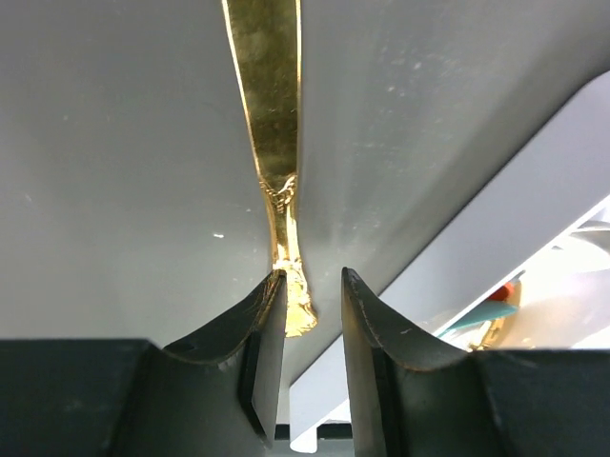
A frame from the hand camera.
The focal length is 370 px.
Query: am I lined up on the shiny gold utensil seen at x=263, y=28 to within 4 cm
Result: no
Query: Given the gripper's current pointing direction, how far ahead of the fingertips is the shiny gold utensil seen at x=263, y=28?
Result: 2.3 cm
